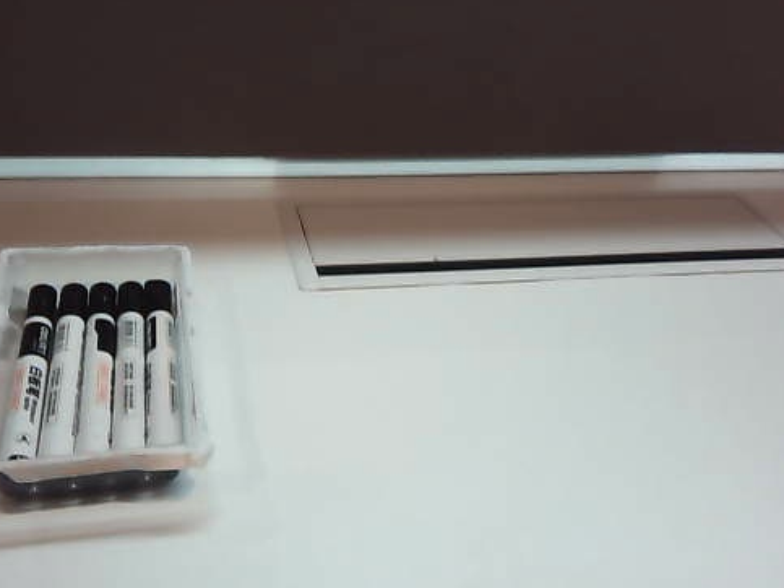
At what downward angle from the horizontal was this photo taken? 34°
